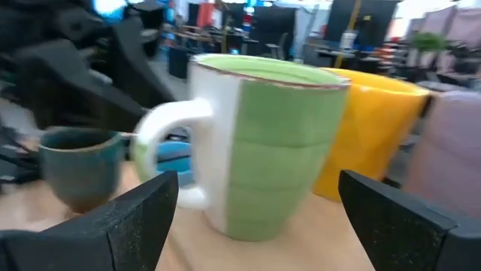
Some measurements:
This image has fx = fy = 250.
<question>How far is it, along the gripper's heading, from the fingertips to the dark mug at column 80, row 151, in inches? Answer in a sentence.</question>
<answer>The forward offset of the dark mug at column 80, row 151 from the gripper's fingertips along the gripper's axis is 6.9 inches.</answer>
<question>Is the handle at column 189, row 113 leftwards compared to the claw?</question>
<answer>yep</answer>
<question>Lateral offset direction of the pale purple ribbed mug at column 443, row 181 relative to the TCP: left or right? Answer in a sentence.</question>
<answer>To bring the tool in line with the pale purple ribbed mug at column 443, row 181, nudge it right.</answer>
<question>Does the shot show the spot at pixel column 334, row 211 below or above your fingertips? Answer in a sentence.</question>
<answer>In the shot, the spot at pixel column 334, row 211 is below the fingertips.</answer>
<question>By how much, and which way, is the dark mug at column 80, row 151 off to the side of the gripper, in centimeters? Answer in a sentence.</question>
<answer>The horizontal offset in the image from the tool tip to the dark mug at column 80, row 151 is 20.4 centimeters to the left.</answer>
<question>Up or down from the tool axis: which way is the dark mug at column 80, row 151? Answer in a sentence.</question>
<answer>To aim directly at the dark mug at column 80, row 151, the end effector must shift, in its own frame, down.</answer>
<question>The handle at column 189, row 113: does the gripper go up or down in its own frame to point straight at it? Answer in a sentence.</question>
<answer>For pointing at the handle at column 189, row 113, the required vertical shift in the end effector's frame is up.</answer>
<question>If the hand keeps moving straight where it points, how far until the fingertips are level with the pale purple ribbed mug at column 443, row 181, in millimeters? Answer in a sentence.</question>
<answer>Measured along the approach axis, the fingertips are short of the pale purple ribbed mug at column 443, row 181 by 21 millimeters.</answer>
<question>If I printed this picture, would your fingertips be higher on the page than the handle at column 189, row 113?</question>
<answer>Nope.</answer>
